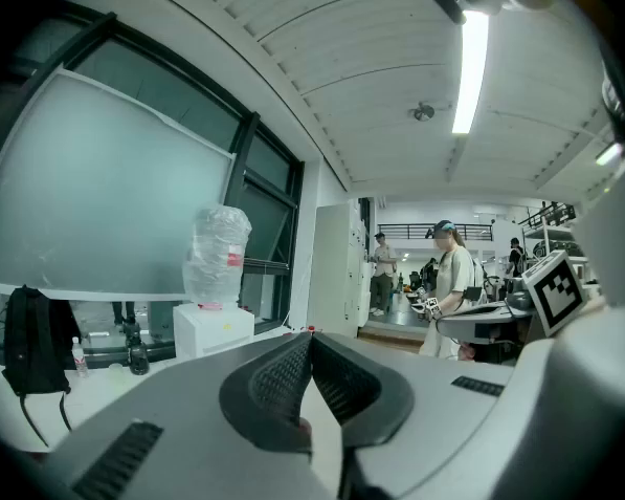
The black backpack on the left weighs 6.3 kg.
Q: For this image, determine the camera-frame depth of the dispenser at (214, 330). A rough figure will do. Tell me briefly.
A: Approximately 0.5 metres.
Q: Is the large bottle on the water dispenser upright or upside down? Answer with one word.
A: Upside-down
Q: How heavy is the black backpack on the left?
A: The black backpack weighs 6.3 kg.
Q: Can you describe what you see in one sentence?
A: I see a bright indoor workspace with a water dispenser and a black backpack by the windows on the left, several people further back on the right, and dark gripper fingers in the foreground.
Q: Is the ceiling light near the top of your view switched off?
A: No, the ceiling light is switched on.
